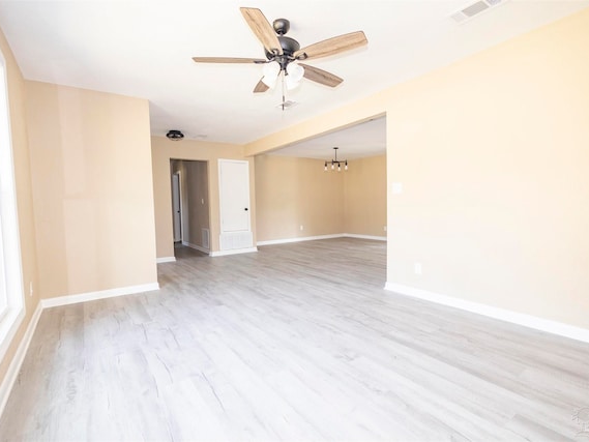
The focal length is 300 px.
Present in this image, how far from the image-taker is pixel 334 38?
2008mm

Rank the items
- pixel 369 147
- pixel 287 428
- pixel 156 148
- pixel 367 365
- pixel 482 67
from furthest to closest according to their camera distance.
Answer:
1. pixel 369 147
2. pixel 156 148
3. pixel 482 67
4. pixel 367 365
5. pixel 287 428

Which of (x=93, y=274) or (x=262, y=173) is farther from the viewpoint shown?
(x=262, y=173)

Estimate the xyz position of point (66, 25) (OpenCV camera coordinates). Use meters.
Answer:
(-1.74, -1.49, 2.31)

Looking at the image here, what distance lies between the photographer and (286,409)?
162 cm

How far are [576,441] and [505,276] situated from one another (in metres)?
1.61

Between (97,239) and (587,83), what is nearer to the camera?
(587,83)

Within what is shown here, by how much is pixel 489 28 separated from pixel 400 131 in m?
1.29

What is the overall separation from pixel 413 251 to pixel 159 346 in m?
2.77

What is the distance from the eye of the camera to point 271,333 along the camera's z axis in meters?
2.58

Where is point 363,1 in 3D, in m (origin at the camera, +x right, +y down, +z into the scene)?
(0.49, -1.55, 2.10)

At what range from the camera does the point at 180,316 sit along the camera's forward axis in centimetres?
304

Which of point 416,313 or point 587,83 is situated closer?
point 587,83

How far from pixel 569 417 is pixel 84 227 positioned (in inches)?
180

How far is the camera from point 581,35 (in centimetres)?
225

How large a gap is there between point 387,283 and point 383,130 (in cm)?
317

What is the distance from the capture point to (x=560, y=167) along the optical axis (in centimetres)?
239

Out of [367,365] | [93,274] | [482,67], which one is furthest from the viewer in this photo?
[93,274]

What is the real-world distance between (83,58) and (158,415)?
3100 mm

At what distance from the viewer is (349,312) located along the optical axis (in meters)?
3.05

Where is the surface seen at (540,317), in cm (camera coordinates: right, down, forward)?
(211, 82, 253)

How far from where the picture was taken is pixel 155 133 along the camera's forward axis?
576cm

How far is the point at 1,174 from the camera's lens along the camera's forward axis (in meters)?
2.36
